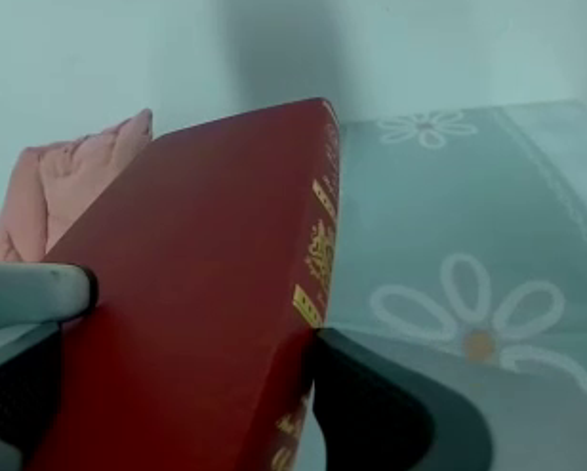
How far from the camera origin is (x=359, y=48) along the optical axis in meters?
0.435

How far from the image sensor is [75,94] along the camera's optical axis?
1.841 ft

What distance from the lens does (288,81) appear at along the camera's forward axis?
48.6 centimetres

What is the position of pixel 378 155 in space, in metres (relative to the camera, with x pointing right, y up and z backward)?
(0.124, 0.110, -0.415)

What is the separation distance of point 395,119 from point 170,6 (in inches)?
18.46

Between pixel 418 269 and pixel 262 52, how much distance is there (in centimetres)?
43.3

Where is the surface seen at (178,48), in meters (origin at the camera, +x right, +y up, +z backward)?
(-0.209, 0.374, -0.468)

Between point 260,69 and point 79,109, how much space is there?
0.534 m

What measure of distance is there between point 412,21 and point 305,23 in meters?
0.172

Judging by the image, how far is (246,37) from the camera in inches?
17.47

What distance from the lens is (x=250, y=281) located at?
89mm

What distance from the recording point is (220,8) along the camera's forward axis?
41.4 centimetres

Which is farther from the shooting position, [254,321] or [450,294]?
[450,294]

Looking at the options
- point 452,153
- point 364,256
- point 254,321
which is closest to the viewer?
point 254,321

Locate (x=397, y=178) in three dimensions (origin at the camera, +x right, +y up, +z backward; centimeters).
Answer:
(13.0, 6.7, -36.6)

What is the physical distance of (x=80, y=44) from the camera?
47.3cm

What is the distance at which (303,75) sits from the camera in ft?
1.562

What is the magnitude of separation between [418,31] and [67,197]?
2.724 feet

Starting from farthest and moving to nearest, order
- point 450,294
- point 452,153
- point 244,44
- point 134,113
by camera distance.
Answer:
point 134,113
point 244,44
point 452,153
point 450,294

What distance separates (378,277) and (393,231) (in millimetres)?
60

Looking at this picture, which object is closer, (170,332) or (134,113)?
(170,332)

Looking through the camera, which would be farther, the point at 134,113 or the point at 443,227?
the point at 134,113

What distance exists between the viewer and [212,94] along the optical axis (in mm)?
521
